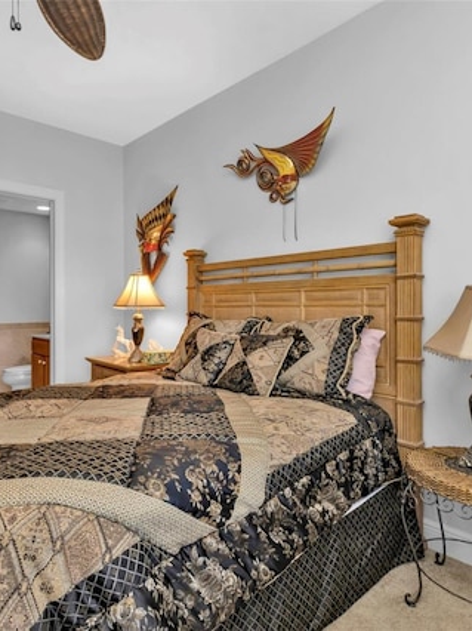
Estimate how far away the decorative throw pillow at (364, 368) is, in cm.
216.1
